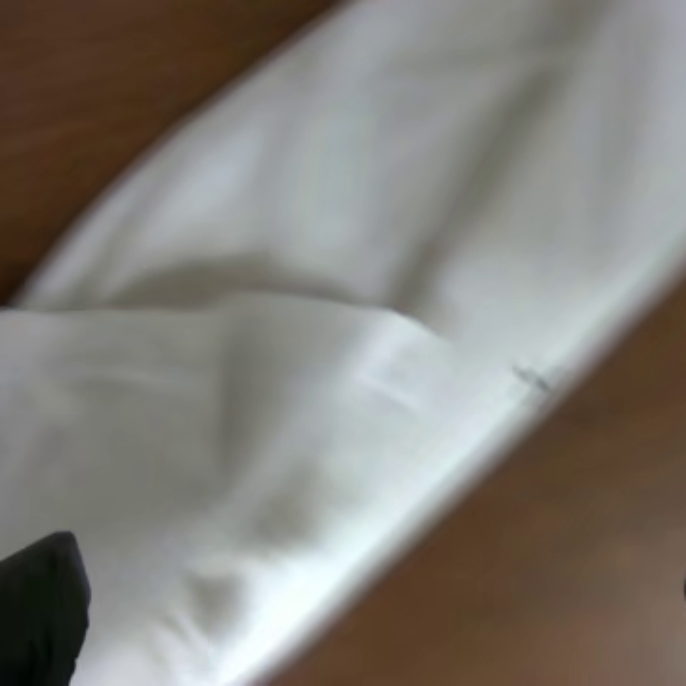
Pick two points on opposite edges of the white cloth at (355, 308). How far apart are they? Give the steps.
Physical size ≈ 14.1 cm
Endpoints: (206, 112), (478, 470)
Apparent size = √((478 − 206)² + (470 − 112)²) = 450 px
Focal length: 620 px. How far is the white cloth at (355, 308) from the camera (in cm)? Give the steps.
Depth = focal length × physical size / apparent size = 620 × 14.1 / 450 = 19.4 cm
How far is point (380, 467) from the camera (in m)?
0.19
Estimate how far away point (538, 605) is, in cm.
18.5
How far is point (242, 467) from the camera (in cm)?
18.3
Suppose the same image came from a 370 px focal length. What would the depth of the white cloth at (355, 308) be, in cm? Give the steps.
Depth = focal length × physical size / apparent size = 370 × 14.1 / 450 = 11.6 cm
